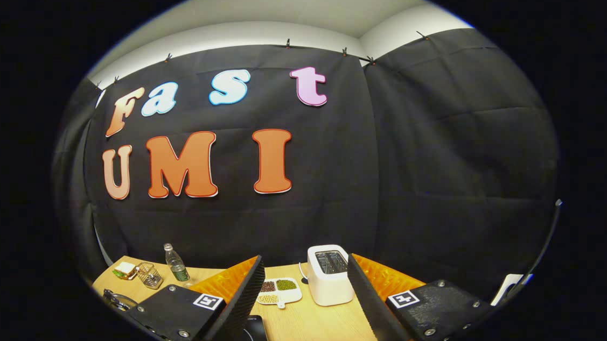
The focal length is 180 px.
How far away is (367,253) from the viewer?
755 millimetres

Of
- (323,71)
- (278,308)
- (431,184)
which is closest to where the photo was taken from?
(278,308)

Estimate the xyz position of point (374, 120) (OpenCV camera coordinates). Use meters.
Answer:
(0.341, -0.280, 0.765)

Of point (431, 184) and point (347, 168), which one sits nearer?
point (431, 184)

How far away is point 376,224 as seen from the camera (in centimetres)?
74.8

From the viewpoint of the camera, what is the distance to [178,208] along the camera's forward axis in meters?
0.541

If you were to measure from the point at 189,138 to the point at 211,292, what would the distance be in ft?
2.138

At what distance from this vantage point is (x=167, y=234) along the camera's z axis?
0.526m

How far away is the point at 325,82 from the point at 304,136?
326mm

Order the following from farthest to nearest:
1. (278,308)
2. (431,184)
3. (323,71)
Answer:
(323,71)
(431,184)
(278,308)

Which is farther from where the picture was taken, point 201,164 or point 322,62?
point 322,62

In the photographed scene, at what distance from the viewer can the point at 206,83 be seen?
0.567m

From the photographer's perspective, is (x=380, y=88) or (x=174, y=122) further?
(x=380, y=88)

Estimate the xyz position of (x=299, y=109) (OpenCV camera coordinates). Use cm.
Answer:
(-1.7, -28.1, 66.3)

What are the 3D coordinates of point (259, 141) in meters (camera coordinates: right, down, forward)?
(-0.163, -0.123, 0.624)

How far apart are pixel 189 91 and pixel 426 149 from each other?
0.997 m

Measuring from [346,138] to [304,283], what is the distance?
700mm

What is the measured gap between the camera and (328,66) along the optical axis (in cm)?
71.2

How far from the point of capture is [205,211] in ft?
1.885

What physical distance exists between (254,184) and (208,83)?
536 millimetres

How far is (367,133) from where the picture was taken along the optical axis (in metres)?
0.748

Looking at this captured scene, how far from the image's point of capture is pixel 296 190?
2.180 ft

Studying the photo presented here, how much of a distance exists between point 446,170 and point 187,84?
111.3cm
